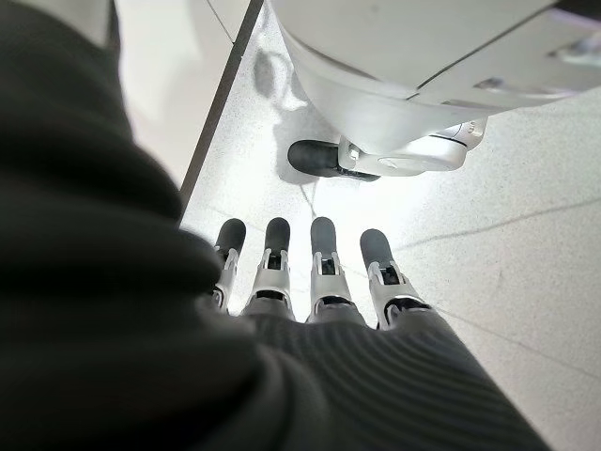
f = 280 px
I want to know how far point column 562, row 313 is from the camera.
About 451mm
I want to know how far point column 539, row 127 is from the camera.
About 439mm
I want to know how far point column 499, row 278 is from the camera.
About 467mm
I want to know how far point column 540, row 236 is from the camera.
About 449mm
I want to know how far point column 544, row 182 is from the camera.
About 443mm
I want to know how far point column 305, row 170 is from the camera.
About 514mm
